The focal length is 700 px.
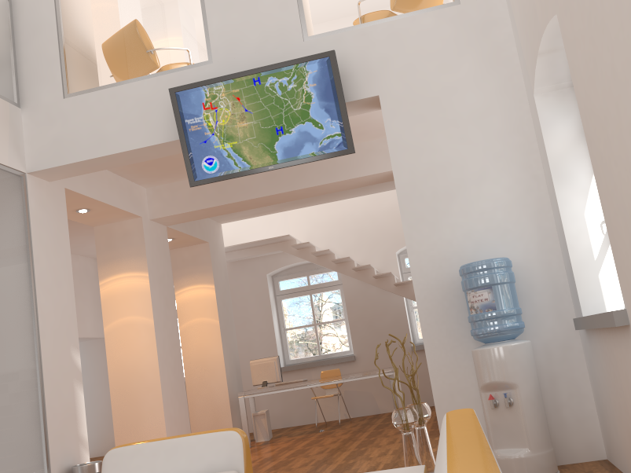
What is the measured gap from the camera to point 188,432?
27.8 feet

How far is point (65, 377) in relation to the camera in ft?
20.2

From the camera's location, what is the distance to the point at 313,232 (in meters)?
12.2

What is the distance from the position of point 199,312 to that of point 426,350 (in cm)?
575

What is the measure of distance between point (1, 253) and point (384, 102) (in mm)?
3301

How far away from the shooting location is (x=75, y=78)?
622cm

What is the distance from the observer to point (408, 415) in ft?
16.9

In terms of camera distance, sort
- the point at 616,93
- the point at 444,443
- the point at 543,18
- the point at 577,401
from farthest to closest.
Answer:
the point at 577,401
the point at 543,18
the point at 616,93
the point at 444,443

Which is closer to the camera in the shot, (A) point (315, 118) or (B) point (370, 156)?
(A) point (315, 118)

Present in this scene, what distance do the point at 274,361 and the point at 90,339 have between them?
3.89 m

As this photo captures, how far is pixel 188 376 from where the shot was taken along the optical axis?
1026 cm

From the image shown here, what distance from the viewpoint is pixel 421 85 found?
18.1 feet

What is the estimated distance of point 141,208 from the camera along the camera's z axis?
836cm

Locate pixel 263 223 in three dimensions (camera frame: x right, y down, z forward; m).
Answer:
(-0.92, -0.23, 12.38)

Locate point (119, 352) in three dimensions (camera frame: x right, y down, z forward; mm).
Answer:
(-2271, 1346, 8145)

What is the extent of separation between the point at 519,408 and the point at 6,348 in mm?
3871

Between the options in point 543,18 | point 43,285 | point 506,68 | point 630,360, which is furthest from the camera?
point 43,285

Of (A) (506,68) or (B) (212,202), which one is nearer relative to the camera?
(A) (506,68)

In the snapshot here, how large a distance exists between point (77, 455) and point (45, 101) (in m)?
3.12

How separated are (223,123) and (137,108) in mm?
895

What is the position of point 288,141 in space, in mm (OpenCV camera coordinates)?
(-213, -758, 5578)

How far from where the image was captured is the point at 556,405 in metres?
4.98

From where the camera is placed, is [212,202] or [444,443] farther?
[212,202]
